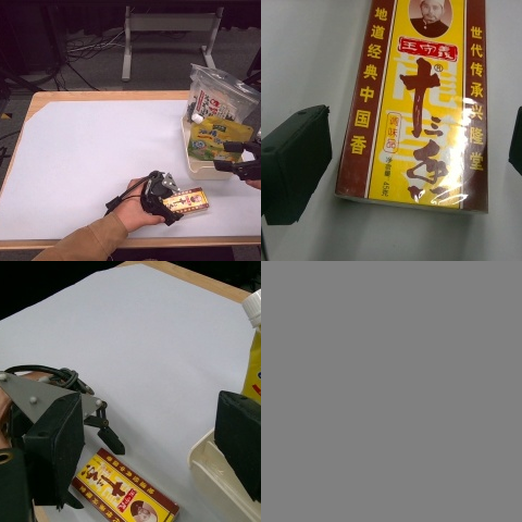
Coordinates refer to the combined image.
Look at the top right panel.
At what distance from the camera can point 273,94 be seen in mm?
120

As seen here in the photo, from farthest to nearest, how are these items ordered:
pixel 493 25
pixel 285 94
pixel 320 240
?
pixel 493 25 → pixel 285 94 → pixel 320 240

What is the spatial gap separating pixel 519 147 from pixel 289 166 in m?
0.08

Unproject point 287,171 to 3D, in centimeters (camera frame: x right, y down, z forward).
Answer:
(-2.8, 1.1, 6.4)

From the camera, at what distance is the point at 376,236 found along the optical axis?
0.10 m

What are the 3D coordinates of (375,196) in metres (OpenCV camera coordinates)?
(-0.006, 0.024, 0.086)

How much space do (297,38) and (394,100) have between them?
0.07 meters

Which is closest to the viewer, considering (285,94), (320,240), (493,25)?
(320,240)

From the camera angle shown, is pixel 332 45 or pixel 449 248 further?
pixel 332 45

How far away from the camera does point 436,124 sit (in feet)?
0.32

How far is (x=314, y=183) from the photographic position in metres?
0.08

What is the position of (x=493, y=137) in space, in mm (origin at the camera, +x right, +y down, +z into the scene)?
(55, 4, 124)

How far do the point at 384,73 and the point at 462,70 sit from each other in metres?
0.04

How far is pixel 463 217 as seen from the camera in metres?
0.11

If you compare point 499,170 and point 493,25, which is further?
point 493,25

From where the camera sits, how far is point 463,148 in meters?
0.10

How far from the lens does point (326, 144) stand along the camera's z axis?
0.09 meters

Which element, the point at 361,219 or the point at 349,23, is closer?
the point at 361,219

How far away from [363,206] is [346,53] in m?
0.08

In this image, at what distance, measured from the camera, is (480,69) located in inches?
4.28

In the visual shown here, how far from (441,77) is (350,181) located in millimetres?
59

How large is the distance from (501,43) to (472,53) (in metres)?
0.05

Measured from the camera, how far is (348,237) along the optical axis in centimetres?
10.2
